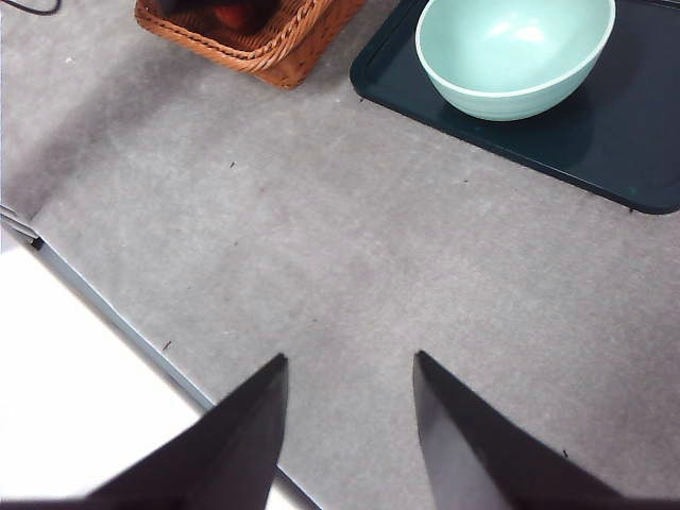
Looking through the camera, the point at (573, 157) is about 317 mm away.
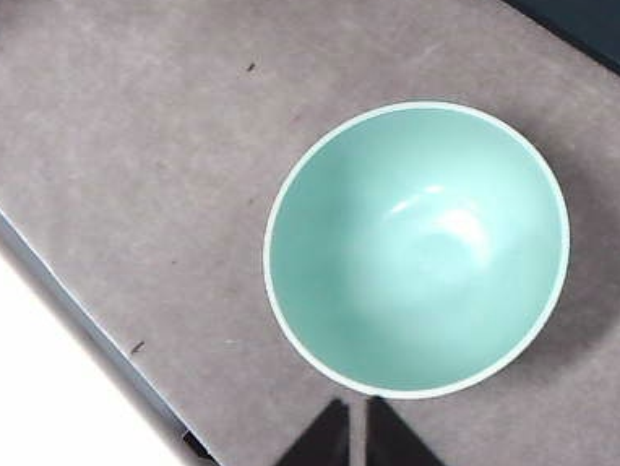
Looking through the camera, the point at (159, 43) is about 425 mm away.
